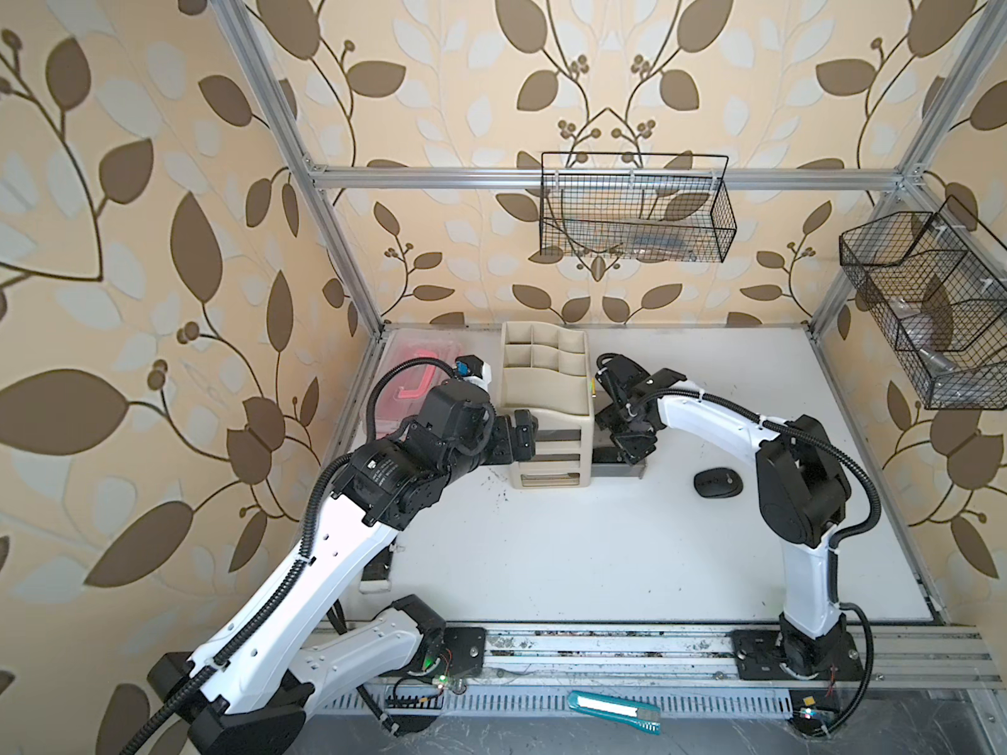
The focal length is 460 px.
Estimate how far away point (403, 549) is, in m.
0.859
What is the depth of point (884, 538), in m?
0.880
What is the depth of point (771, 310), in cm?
122.0
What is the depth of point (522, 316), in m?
1.244
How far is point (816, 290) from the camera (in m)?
1.182
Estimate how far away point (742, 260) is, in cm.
110.1
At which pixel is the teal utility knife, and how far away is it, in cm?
(647, 718), 68.4 cm
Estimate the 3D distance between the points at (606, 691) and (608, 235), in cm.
80.9
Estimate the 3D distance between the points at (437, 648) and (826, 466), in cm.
59.0
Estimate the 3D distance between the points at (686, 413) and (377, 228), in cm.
81.5
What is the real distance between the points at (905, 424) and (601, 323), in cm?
72.2
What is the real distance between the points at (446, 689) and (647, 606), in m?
0.348
